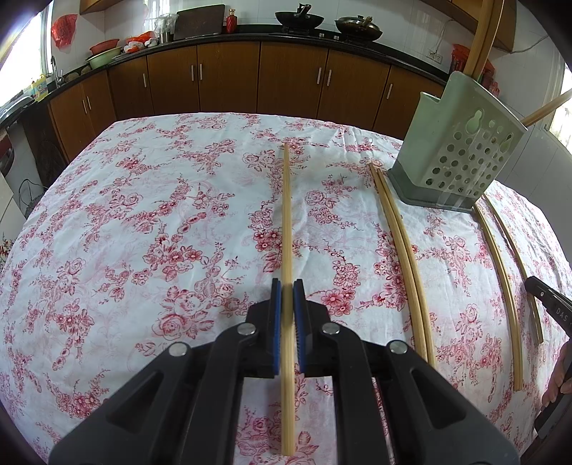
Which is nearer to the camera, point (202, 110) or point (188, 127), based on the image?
point (188, 127)

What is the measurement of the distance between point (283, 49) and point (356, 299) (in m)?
1.330

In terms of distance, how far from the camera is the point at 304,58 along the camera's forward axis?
3.125 feet

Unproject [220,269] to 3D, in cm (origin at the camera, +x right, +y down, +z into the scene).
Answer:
(-4.2, 2.3, 13.7)

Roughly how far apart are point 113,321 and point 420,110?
0.303 metres

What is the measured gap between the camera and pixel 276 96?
1156mm

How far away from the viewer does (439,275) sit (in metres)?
0.149

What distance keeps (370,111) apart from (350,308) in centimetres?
142.7

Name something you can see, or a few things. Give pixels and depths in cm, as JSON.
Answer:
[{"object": "floral tablecloth", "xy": [142, 233], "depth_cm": 14.6}, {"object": "bamboo chopstick", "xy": [286, 214], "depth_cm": 17.0}, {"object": "green perforated utensil holder", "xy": [461, 150], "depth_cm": 14.6}]

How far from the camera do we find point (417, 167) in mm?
178

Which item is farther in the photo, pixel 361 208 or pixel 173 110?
pixel 173 110

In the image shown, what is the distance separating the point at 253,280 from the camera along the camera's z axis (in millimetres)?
135

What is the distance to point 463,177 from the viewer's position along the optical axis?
0.171m

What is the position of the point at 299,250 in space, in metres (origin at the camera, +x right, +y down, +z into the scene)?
(0.010, 0.012, 0.153)

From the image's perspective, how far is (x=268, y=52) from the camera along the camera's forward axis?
0.930 m

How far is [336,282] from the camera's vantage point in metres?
0.140

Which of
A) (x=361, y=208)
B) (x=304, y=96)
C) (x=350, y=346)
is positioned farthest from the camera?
(x=304, y=96)

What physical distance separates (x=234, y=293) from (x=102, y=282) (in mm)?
102
